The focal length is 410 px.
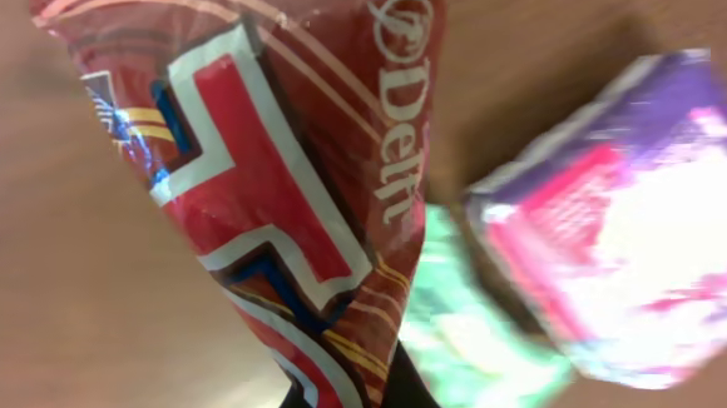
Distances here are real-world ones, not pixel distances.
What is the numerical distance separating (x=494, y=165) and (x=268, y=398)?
19.3cm

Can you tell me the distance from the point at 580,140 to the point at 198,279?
0.22 meters

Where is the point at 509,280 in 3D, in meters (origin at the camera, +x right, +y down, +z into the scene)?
(0.088, 0.046, 0.249)

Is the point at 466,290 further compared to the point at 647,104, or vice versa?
the point at 466,290

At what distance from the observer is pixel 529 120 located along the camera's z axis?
0.25 meters

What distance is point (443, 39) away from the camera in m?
0.24

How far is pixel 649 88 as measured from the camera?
204 millimetres

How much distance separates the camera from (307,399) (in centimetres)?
6.0

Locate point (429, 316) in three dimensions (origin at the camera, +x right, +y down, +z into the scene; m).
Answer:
(0.037, 0.064, 0.233)

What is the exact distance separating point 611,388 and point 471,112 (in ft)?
0.63

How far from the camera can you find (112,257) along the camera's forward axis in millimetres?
227

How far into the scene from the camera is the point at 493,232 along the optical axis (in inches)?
8.05

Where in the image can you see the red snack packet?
[275, 169]

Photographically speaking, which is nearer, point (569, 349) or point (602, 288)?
point (602, 288)

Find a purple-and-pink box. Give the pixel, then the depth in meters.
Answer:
(613, 232), 0.195 meters

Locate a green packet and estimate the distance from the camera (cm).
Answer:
(475, 332), 23.4 cm

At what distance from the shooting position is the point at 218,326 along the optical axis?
23.3 centimetres

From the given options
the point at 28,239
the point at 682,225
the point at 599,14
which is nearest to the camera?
the point at 682,225

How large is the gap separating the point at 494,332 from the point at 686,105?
0.15m

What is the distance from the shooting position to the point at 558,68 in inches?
9.83
